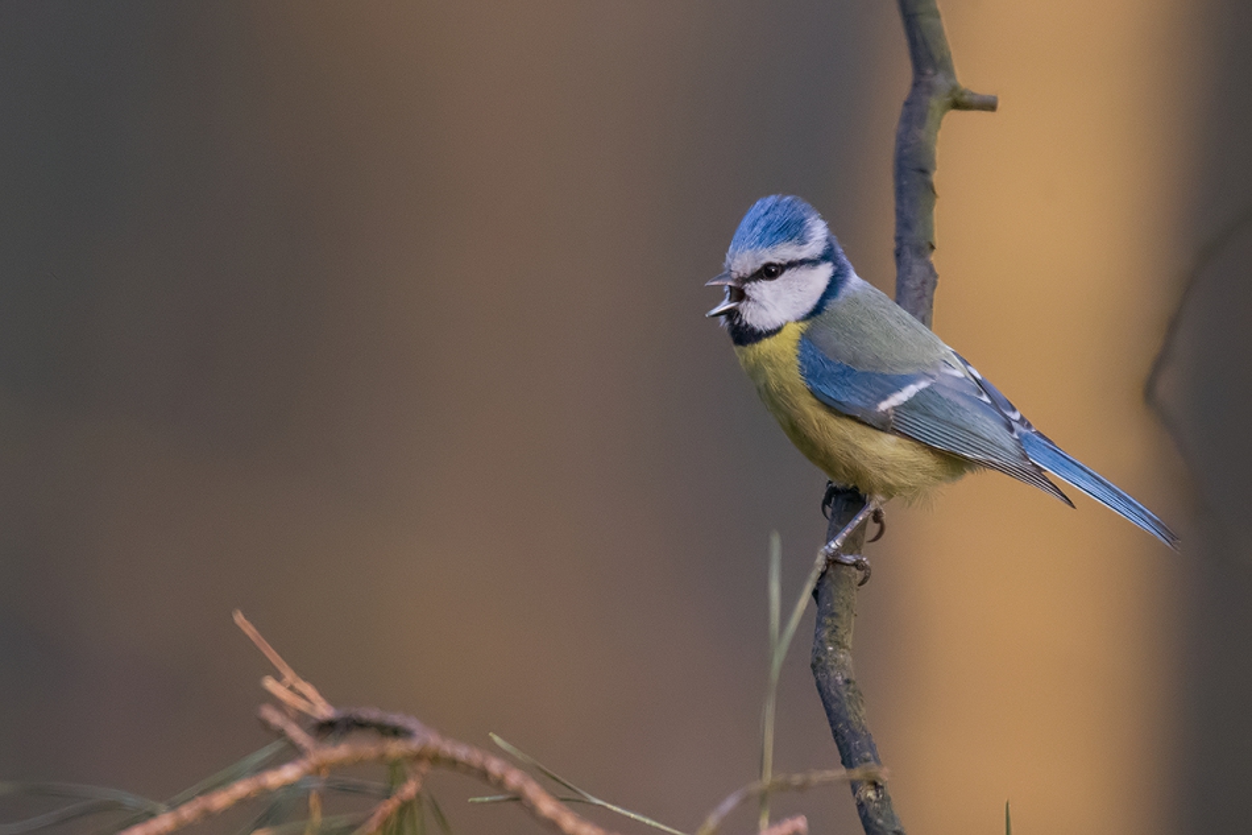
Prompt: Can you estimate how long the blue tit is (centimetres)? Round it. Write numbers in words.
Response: Eleven centimetres

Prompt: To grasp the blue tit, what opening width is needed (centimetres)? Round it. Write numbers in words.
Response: Four centimetres

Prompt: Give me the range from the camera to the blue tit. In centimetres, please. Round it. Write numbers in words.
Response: Thirty centimetres

